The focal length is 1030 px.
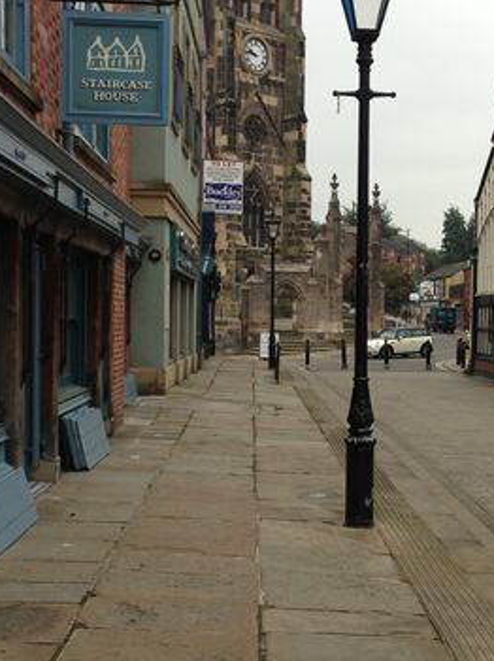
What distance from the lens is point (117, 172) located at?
14.7 meters

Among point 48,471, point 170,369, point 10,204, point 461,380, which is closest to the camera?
point 10,204

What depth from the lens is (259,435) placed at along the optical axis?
15.7 meters

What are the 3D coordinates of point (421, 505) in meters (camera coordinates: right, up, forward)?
(1.79, -1.79, 10.46)

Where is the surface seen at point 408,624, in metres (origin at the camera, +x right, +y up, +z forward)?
(0.98, -1.78, 6.19)

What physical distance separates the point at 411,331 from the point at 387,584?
4578 centimetres

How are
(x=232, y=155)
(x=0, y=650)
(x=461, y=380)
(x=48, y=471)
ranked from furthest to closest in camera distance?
1. (x=232, y=155)
2. (x=461, y=380)
3. (x=48, y=471)
4. (x=0, y=650)

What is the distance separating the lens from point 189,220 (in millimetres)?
27770

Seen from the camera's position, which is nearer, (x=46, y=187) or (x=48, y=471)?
(x=46, y=187)

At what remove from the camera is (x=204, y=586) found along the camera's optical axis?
22.4ft

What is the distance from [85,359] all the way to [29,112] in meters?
4.62

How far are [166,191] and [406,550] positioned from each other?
530 inches

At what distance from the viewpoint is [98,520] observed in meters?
8.79

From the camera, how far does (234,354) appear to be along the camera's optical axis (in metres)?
51.8

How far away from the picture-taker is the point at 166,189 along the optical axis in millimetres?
20633

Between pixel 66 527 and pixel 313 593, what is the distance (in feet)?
8.28

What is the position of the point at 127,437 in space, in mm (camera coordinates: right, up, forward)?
(-1648, -1472, 14305)

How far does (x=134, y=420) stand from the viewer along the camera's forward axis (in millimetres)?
16465

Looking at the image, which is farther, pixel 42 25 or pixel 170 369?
pixel 170 369

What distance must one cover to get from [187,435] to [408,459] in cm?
325

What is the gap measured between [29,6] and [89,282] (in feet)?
15.1

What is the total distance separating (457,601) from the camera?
22.3ft
